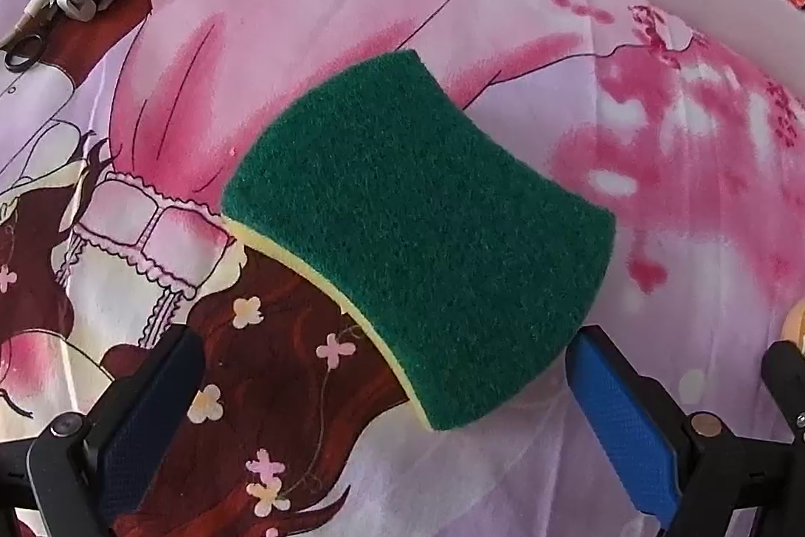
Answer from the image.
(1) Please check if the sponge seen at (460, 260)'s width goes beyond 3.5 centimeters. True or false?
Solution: True
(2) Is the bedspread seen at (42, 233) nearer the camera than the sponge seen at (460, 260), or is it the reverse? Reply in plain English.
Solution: In this photo, of the bedspread seen at (42, 233) and the sponge seen at (460, 260), the one closer to the camera is the sponge.
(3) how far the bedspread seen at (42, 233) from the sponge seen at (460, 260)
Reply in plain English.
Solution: Measured point to point, the bedspread seen at (42, 233) and the sponge seen at (460, 260) are 14.7 centimeters apart.
